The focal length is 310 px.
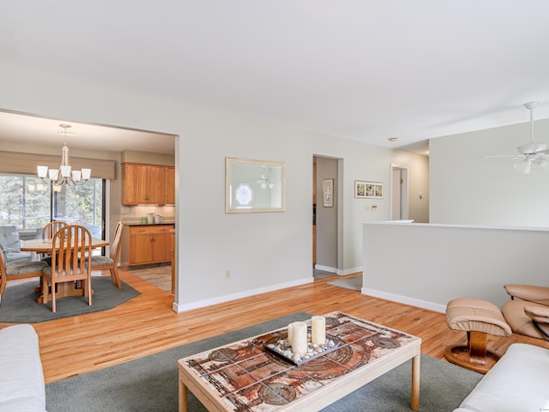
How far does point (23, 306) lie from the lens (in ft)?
12.4

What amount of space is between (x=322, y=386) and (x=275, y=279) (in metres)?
3.26

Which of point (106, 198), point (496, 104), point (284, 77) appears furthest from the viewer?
point (106, 198)

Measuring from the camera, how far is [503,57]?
2.61 metres

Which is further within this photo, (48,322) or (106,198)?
(106,198)

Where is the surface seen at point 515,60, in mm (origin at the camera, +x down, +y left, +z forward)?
(-1221, -2018, 2664)

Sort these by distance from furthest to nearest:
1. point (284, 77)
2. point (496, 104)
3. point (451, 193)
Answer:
point (451, 193) > point (496, 104) > point (284, 77)

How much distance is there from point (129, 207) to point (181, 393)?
5632 mm

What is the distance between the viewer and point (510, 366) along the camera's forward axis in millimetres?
1692

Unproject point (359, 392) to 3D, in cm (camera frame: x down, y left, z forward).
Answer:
(127, -58, 214)

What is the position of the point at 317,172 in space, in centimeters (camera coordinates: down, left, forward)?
(-68, -86, 625)

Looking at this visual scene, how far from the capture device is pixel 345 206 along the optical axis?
5710 mm

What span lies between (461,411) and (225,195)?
3.28 m

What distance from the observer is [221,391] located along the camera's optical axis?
138 cm

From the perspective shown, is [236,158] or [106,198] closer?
[236,158]

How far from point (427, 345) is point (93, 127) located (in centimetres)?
502

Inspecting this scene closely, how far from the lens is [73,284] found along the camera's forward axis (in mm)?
4364

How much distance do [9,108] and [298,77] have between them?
260cm

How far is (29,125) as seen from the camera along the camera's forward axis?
4.34 meters

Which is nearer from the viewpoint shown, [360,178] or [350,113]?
[350,113]

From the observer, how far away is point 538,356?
1.78 m

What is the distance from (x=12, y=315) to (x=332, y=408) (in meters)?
3.68

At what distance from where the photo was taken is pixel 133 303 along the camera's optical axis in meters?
4.03
